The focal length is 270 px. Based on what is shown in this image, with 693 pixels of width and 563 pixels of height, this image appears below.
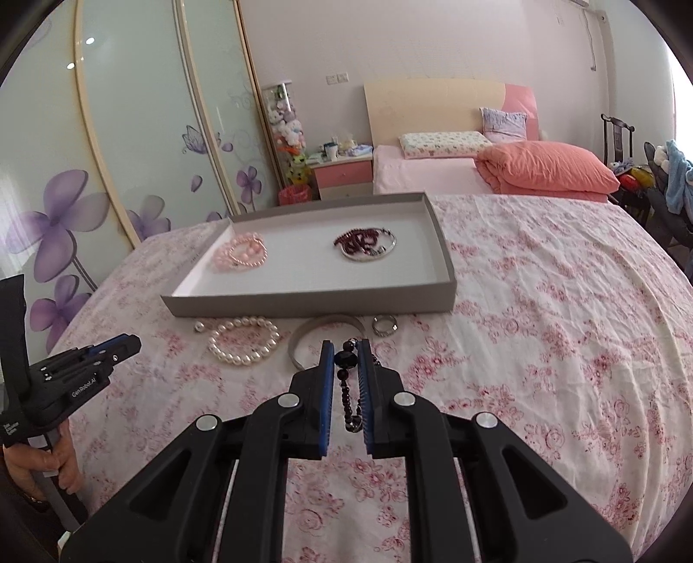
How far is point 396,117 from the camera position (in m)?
1.806

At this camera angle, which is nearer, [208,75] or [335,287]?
[335,287]

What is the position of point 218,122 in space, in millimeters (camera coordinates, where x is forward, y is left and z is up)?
(1363, 823, 1024)

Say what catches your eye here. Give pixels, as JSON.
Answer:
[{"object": "silver ring", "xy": [384, 325]}, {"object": "dark bead bracelet", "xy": [349, 381]}]

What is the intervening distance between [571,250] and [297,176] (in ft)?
6.944

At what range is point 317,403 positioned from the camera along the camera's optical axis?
7.4 cm

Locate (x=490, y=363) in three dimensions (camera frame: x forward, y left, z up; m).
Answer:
(0.179, -0.111, -0.063)

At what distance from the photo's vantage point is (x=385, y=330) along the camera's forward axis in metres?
0.227

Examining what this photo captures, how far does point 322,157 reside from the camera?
6.367 feet

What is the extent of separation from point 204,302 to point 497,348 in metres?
0.284

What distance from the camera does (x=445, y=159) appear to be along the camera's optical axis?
1.540 meters

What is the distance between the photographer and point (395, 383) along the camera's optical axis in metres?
0.083

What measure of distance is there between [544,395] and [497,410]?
4.1 centimetres

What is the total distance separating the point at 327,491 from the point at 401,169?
63.35 inches

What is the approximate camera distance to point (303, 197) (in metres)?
1.975

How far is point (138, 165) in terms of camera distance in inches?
32.99

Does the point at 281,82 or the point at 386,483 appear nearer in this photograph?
the point at 386,483

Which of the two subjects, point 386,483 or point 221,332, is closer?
point 386,483
